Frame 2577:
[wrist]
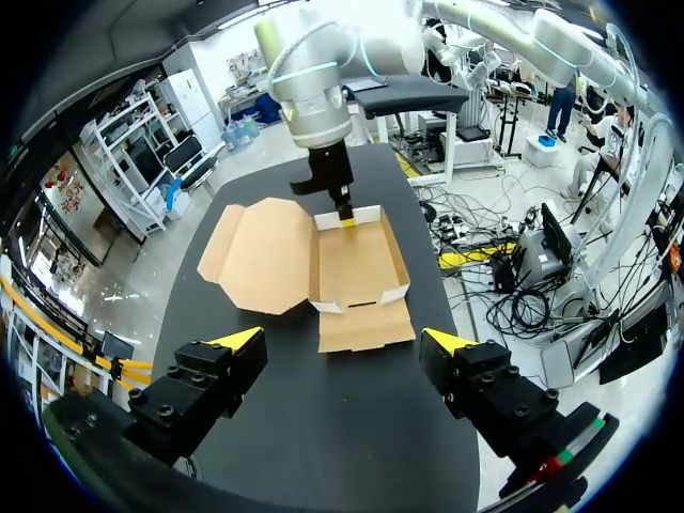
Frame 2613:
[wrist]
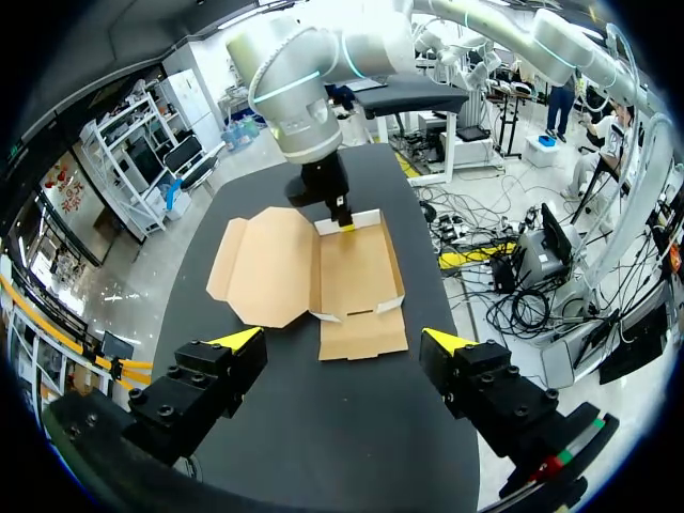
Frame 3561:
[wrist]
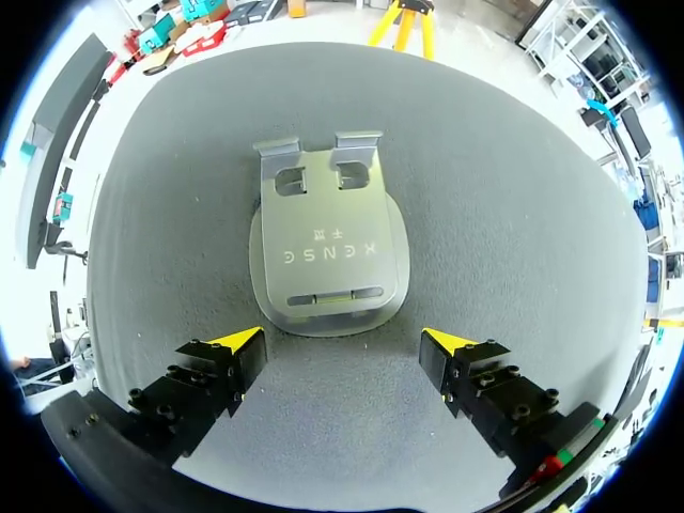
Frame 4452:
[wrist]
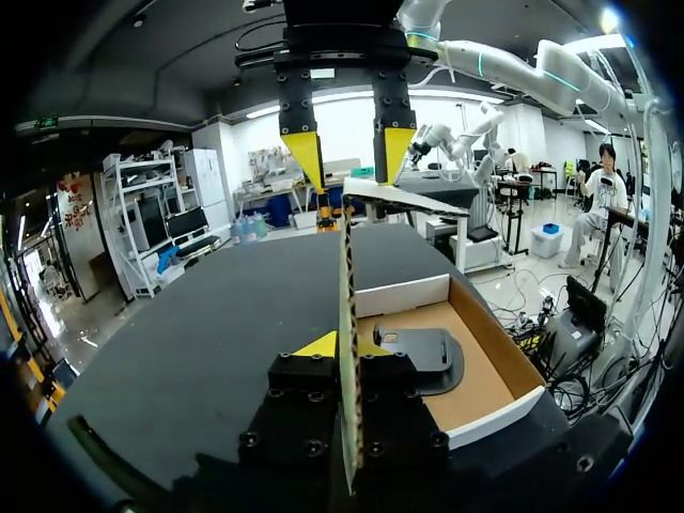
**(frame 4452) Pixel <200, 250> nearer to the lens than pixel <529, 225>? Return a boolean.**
True

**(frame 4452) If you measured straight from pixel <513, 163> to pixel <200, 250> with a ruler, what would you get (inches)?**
214.0 inches.

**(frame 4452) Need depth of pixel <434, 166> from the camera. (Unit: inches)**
151.5 inches.

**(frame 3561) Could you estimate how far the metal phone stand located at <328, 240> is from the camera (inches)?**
3.8 inches.

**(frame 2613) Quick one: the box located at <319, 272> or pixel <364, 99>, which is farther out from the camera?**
Pixel <364, 99>.

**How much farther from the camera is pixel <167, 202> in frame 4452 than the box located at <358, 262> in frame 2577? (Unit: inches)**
95.8 inches.

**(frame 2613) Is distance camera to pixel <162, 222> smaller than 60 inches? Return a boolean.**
False

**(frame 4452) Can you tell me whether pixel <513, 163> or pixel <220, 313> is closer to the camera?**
Pixel <220, 313>.

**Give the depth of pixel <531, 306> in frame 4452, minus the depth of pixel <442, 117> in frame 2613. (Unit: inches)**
-26.1 inches.

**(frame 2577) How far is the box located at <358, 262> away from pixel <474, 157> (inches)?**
69.3 inches.

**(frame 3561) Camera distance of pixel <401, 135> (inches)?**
4.9 inches.

